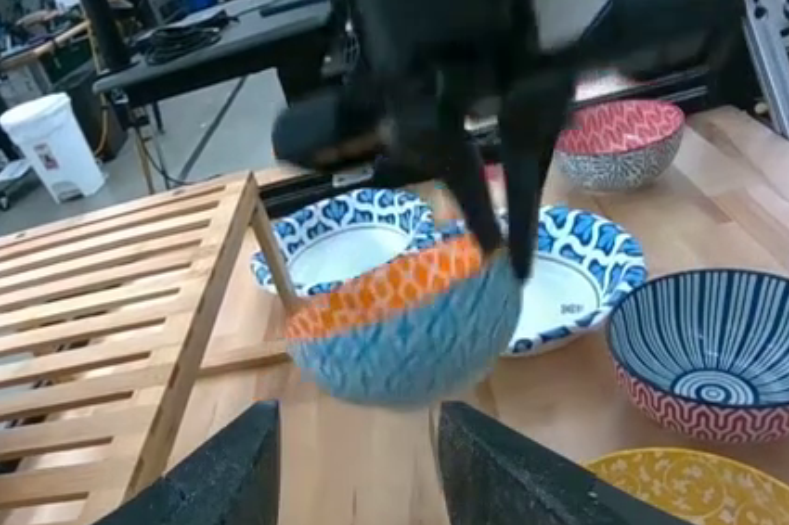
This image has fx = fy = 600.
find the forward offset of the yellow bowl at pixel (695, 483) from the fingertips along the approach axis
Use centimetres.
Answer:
14.0 centimetres
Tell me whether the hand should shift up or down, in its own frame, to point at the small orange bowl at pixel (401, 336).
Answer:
Down
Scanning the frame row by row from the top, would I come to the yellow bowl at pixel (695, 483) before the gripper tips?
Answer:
No
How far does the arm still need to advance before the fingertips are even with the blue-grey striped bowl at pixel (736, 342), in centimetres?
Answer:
24.9 centimetres
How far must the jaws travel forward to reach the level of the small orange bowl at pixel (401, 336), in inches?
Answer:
5.3 inches
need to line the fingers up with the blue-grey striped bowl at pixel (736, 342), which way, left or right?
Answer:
Right
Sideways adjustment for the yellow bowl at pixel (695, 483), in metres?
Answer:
Right: 0.171 metres
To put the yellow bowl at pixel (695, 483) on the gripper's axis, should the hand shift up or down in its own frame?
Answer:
Down
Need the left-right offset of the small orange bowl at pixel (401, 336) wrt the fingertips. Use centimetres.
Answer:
Right: 2.9 centimetres
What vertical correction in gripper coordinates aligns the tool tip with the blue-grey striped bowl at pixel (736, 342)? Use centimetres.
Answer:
Down: 8.3 centimetres
